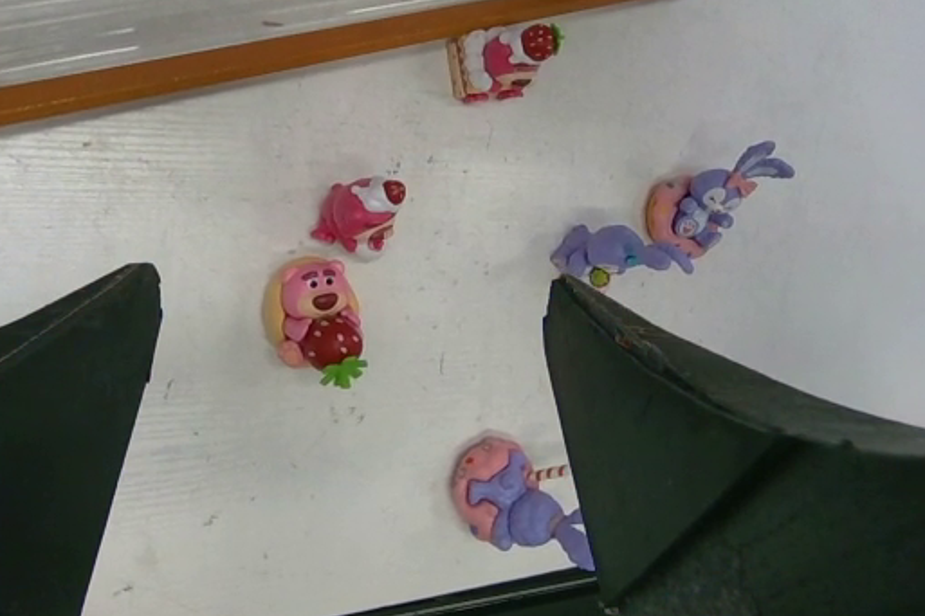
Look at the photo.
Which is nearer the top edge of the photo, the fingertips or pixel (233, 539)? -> the fingertips
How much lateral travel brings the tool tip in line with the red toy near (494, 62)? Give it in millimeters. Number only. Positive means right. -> +73
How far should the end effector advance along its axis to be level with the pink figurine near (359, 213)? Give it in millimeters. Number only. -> 148
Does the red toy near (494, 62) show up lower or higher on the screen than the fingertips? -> higher
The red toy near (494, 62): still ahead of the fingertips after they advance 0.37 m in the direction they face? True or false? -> false
